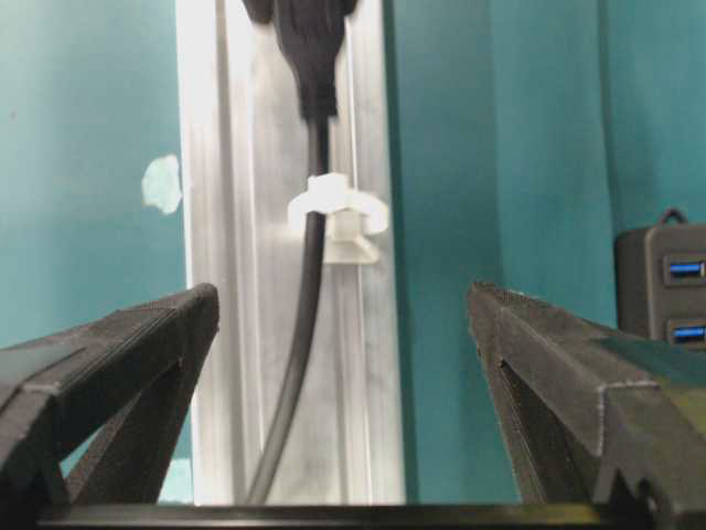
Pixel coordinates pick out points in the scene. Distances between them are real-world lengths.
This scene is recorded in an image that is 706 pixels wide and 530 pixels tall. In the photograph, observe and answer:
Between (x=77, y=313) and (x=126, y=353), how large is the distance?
0.428ft

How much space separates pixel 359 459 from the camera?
0.224 m

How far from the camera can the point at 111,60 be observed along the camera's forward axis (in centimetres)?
22.9

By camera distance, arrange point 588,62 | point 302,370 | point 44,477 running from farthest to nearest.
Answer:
point 588,62
point 302,370
point 44,477

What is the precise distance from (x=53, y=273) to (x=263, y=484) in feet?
0.301

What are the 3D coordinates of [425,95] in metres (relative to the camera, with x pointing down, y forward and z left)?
(-0.061, 0.244, -0.026)

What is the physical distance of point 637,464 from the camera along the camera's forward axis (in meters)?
0.077

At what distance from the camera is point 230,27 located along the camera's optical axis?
224 millimetres

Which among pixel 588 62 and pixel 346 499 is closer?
pixel 346 499

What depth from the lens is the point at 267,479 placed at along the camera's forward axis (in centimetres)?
21.9

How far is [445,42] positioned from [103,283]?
0.139 metres

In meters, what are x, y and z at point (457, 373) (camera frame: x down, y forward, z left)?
(0.033, 0.239, -0.036)

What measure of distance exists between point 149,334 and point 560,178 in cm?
17.8

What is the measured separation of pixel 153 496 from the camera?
0.416 ft

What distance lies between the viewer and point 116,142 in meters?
0.227

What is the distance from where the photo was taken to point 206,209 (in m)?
0.225

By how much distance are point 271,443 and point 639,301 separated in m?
0.129

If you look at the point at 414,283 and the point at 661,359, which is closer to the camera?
the point at 661,359

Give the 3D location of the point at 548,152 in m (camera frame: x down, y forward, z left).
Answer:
(-0.043, 0.250, -0.070)

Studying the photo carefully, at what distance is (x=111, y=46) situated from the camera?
22.9cm

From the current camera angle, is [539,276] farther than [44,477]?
Yes

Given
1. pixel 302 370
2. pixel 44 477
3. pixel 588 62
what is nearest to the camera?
pixel 44 477

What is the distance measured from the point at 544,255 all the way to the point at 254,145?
10.5 centimetres
